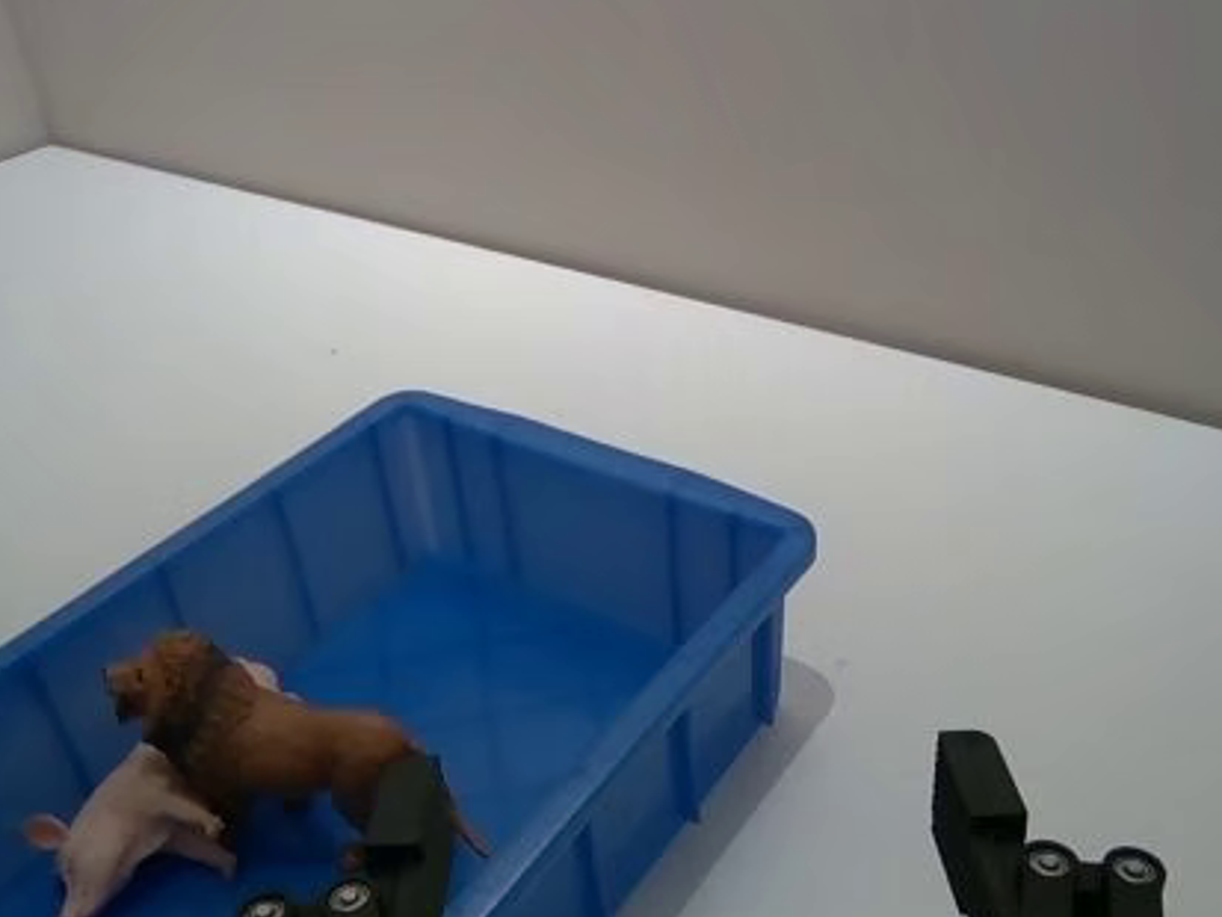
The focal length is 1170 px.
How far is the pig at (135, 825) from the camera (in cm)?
31.9
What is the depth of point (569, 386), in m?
0.57
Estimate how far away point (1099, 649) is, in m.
0.41
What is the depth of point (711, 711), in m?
0.34
